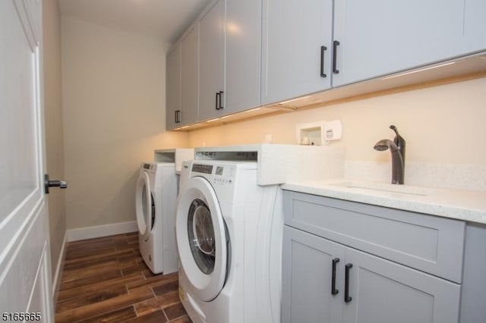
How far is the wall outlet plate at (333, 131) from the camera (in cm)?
152.9
